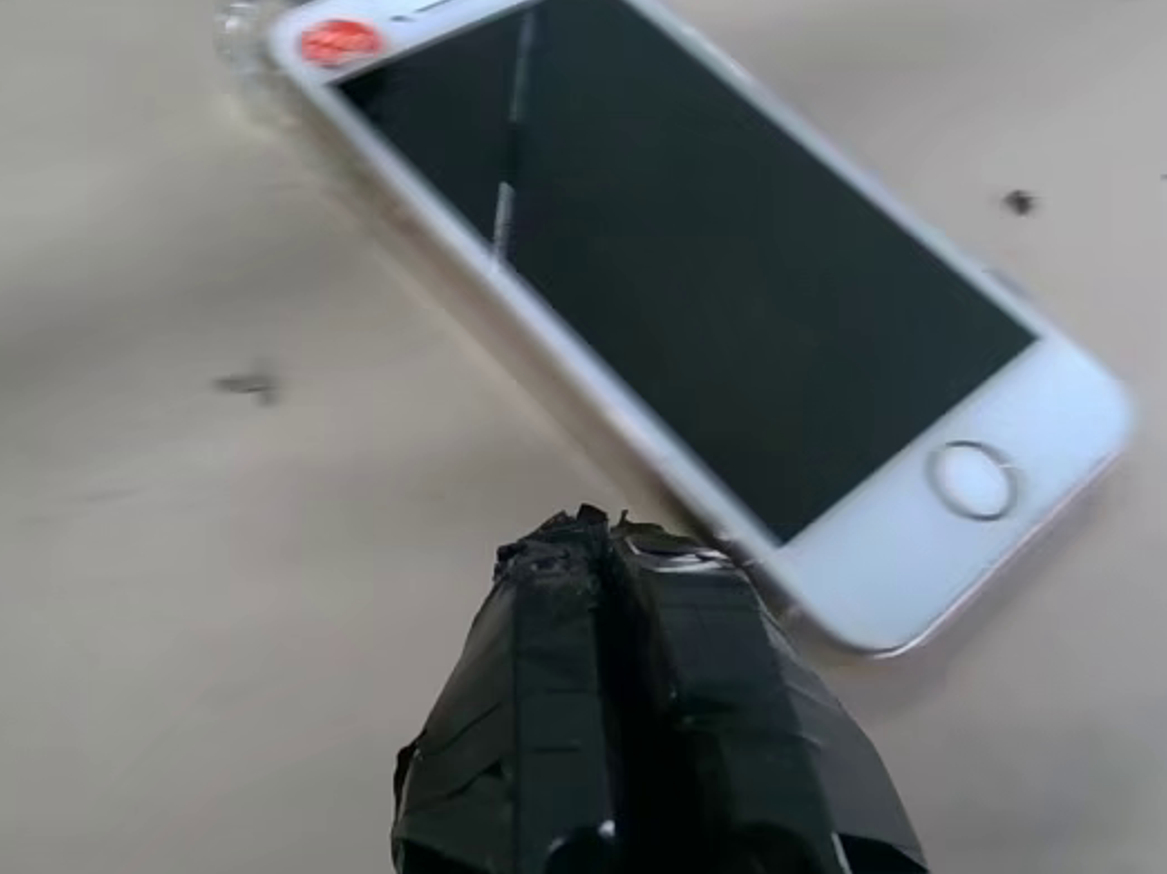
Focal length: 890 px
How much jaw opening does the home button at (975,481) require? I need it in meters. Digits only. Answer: 0.012
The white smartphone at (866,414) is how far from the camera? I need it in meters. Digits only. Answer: 0.119
